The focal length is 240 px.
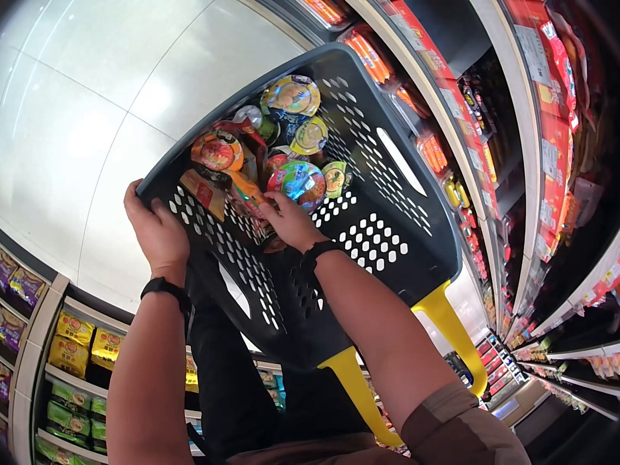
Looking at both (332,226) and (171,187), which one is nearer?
(171,187)

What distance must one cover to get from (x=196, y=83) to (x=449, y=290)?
8.088 feet

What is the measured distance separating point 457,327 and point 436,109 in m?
0.461

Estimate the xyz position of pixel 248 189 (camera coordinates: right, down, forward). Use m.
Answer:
(-0.118, -0.083, 0.449)

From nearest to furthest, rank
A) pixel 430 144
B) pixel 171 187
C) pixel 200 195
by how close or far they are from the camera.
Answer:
pixel 171 187 → pixel 200 195 → pixel 430 144

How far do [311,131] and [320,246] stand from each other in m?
0.322

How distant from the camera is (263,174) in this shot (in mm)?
569

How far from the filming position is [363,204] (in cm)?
61.0

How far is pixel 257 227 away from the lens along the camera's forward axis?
59.7 centimetres

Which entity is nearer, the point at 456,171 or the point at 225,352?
the point at 225,352

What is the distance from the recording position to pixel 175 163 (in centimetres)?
34.3

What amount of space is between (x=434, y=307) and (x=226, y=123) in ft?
1.891

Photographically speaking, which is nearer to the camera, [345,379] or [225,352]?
[345,379]

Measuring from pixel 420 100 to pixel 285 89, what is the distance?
45.9 centimetres

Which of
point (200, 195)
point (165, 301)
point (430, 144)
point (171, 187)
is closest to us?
point (165, 301)

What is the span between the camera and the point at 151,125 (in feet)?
1.852

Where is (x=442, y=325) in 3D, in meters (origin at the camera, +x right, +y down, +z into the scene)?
(0.236, 0.162, 0.352)

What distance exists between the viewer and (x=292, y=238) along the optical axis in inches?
16.92

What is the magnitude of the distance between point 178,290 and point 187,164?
0.841ft

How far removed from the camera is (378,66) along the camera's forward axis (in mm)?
514

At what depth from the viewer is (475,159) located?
52.5 centimetres

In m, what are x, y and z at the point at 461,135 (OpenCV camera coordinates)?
(0.387, -0.250, 0.483)

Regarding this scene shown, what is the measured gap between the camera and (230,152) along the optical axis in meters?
0.426
